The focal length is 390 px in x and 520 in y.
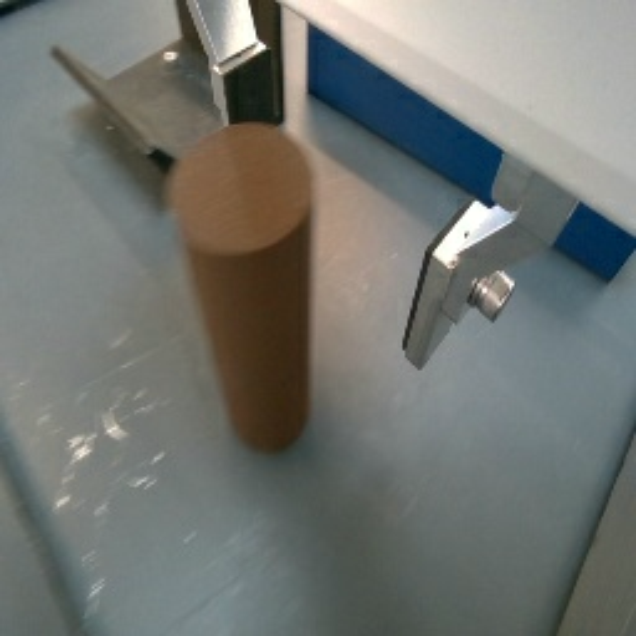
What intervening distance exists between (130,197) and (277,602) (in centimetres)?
20.2

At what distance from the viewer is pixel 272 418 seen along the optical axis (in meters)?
0.156

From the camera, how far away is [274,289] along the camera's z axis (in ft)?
0.358

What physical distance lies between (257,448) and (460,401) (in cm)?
9.9

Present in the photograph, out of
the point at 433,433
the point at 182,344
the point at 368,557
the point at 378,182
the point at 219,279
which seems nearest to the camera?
the point at 219,279

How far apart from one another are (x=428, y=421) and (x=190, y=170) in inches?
5.34

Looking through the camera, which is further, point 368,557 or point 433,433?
point 433,433

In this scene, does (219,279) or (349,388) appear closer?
(219,279)

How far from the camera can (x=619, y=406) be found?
188 millimetres

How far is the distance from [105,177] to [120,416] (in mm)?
137

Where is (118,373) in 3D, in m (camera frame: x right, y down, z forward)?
(-0.097, 0.021, 0.194)

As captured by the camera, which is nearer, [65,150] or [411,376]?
[411,376]

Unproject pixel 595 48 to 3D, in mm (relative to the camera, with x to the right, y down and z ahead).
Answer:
(43, -30, 58)

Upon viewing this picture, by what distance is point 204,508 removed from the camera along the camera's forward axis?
16.6 centimetres

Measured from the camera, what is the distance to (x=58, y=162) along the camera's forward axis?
0.265m

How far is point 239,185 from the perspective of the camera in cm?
10.7

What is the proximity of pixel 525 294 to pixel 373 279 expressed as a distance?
86mm

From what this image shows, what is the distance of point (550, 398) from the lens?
7.46 inches

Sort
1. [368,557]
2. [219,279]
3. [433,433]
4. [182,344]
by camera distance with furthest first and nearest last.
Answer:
[182,344] → [433,433] → [368,557] → [219,279]

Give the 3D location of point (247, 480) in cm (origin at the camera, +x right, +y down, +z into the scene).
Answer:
(-2.8, 5.4, 17.1)

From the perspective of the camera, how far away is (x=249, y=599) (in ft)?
0.495

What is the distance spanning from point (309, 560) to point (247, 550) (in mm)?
26

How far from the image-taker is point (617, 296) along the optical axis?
21.7 cm
